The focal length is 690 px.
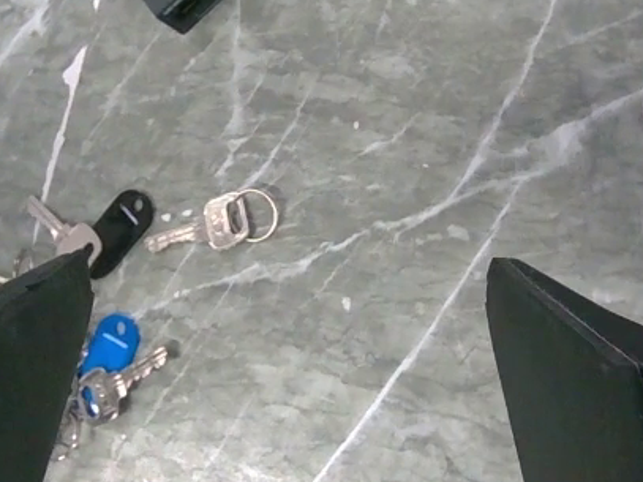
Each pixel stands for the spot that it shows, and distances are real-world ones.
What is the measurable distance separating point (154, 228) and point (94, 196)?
37 millimetres

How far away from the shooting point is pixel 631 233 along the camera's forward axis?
10.19 inches

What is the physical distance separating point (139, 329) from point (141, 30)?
142 millimetres

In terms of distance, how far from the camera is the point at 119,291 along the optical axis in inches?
12.69

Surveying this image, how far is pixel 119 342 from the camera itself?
31.9cm

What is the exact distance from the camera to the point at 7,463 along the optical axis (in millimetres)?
110

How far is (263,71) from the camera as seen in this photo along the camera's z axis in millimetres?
305

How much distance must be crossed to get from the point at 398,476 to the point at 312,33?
7.46 inches

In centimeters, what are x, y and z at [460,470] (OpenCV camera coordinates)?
(5.4, 8.9, 27.4)

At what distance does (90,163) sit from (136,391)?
110mm

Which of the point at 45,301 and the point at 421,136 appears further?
the point at 421,136

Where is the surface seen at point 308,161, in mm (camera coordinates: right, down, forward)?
(-6, -35, 297)

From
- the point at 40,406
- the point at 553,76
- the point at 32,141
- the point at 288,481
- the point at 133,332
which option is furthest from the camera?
the point at 32,141

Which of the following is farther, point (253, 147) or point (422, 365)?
point (253, 147)

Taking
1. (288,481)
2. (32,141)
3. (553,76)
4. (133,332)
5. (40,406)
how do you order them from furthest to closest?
(32,141), (133,332), (288,481), (553,76), (40,406)

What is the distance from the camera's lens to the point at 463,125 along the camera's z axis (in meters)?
0.28

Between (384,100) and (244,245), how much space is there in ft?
0.29

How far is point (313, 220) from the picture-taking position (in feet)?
0.97

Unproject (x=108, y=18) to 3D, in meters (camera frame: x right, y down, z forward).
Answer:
(-0.106, -0.111, 0.331)

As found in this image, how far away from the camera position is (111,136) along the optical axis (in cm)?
32.8

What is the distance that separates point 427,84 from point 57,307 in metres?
0.20

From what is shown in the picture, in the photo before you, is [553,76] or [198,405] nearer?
[553,76]

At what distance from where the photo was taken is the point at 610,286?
26.0cm
